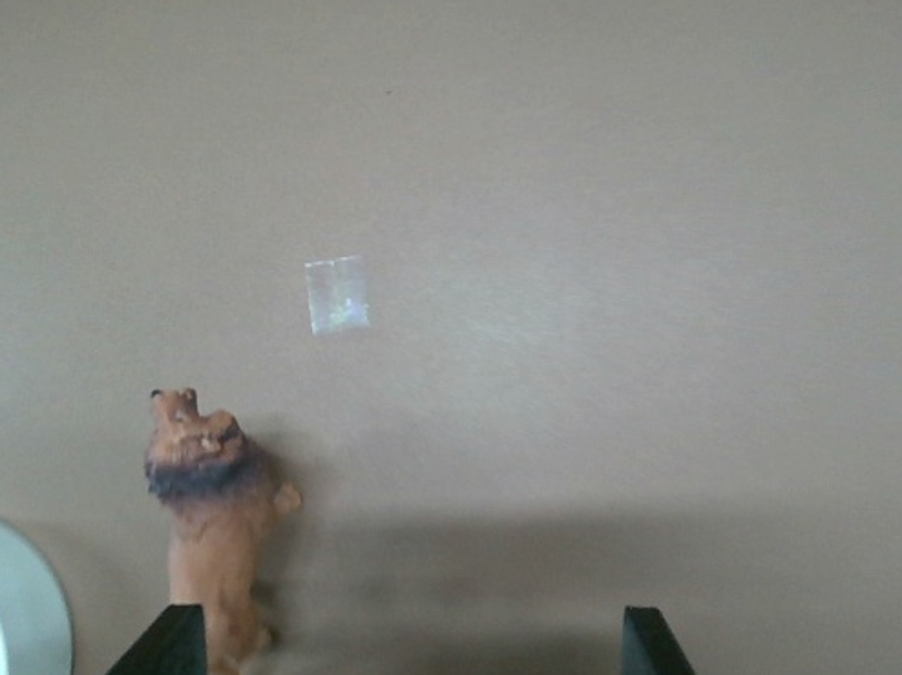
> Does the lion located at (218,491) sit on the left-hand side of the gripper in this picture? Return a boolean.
True
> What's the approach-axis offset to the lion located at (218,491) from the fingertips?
6.0 cm
